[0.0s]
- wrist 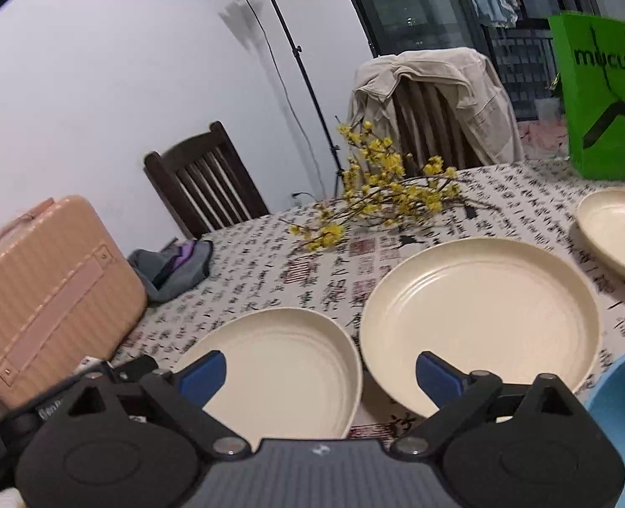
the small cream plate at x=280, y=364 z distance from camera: 11.2 inches.
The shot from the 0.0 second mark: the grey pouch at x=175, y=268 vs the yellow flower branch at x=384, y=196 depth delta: 4.7 inches.
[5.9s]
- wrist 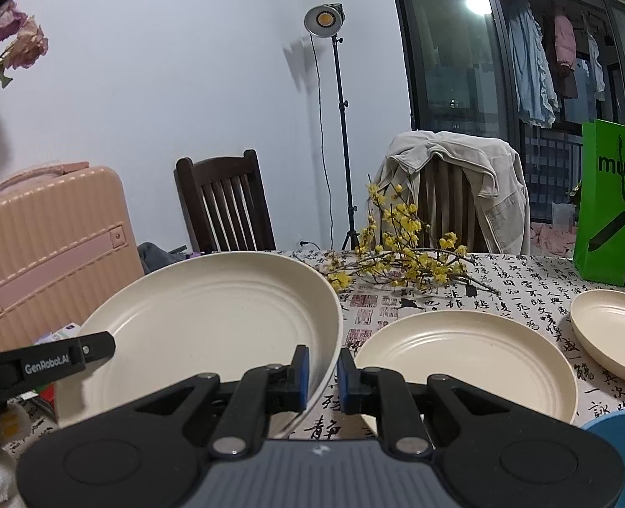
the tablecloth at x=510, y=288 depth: 16.0 inches.
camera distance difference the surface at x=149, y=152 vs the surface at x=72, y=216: 14.0 inches.
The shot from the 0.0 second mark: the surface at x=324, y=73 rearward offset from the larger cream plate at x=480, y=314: 49.7 inches.
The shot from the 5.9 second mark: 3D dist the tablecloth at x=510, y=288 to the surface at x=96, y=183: 25.8 inches.
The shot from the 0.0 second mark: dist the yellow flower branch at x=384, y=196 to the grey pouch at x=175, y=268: 15.5 inches.
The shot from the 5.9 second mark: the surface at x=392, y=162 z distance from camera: 44.2 inches.
